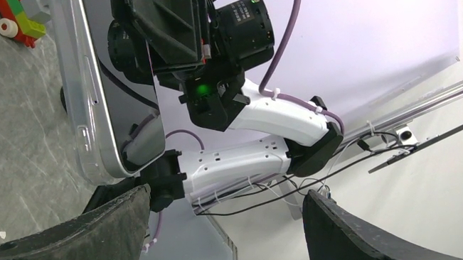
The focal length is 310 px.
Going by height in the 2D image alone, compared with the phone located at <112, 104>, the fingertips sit lower.
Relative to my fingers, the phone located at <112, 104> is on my left.
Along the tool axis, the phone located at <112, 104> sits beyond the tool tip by 0.018 m.
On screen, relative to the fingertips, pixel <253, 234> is lower.
